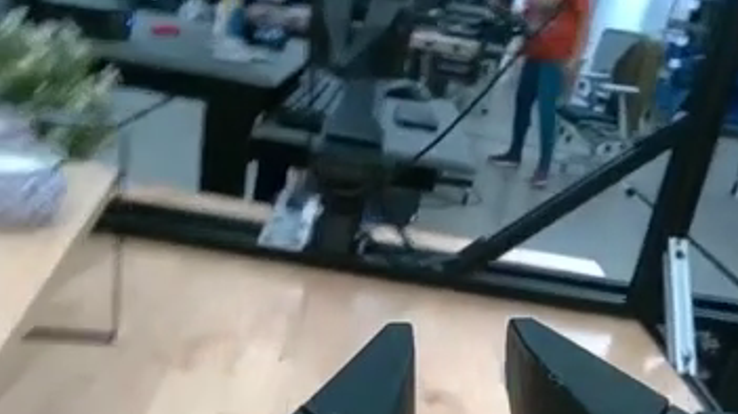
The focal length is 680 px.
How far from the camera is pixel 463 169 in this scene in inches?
42.90

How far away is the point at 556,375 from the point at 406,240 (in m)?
0.73

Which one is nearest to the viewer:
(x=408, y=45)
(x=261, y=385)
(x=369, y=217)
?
(x=408, y=45)

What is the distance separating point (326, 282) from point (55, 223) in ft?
1.19

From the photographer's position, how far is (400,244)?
815 mm

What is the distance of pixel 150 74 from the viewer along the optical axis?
1.08 metres

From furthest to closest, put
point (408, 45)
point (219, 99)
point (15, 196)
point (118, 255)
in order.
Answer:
point (219, 99) → point (118, 255) → point (408, 45) → point (15, 196)

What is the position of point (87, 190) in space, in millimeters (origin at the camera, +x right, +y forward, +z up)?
(-187, 459, 11)

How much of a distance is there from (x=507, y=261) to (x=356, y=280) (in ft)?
0.68

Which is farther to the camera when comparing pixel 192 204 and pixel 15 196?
pixel 192 204

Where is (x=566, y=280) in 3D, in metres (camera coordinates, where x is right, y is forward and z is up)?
(0.238, 0.807, -0.089)

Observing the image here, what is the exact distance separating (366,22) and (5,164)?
0.24 metres

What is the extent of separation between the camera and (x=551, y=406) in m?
0.08

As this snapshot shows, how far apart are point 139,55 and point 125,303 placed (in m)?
0.59

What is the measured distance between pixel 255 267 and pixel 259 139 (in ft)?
1.33

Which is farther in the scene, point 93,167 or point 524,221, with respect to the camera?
point 524,221

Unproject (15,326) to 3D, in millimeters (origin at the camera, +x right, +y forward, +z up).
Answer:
(-150, 292, -51)

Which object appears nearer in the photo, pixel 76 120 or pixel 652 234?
pixel 76 120

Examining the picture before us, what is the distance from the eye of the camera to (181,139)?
1350 millimetres

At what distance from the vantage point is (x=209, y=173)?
113.4 centimetres

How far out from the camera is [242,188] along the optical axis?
44.84 inches

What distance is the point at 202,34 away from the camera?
1.34m

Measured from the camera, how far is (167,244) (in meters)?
0.75
